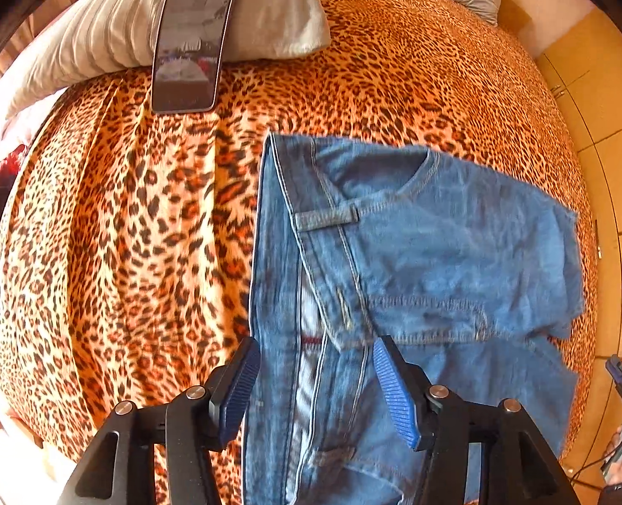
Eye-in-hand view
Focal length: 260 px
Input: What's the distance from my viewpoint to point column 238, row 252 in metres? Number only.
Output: 0.198
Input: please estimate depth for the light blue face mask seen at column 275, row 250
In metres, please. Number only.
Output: not in view
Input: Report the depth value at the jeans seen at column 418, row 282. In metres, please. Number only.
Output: 0.203
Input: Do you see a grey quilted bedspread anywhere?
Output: no
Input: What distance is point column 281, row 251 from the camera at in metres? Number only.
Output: 0.197
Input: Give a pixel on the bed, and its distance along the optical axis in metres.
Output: column 123, row 240, 0.183 m
